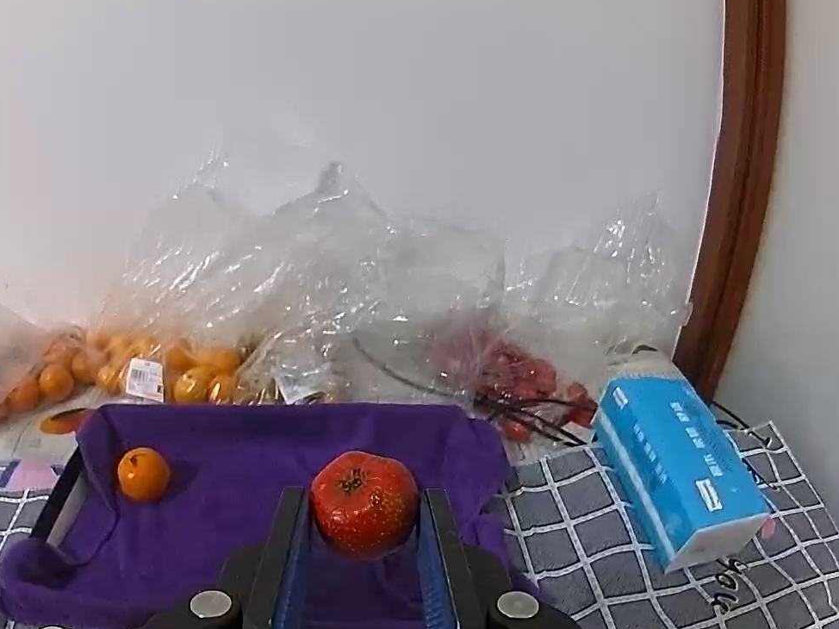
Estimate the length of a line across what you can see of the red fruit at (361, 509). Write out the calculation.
Real size ≈ 2.3 cm
Opposite edges: (349, 557), (375, 455)
Size in pixels = √((375 − 349)² + (557 − 455)²) = 105 px
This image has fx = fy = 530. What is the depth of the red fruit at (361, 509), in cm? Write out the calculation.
Depth = focal length × real size ÷ size in pixels = 530 × 2.3 ÷ 105 = 11.6 cm
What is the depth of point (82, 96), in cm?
43.5
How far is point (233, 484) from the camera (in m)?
0.41
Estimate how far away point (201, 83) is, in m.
0.44
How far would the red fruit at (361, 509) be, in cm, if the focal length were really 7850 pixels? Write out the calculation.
Depth = focal length × real size ÷ size in pixels = 7850 × 2.3 ÷ 105 = 172.0 cm
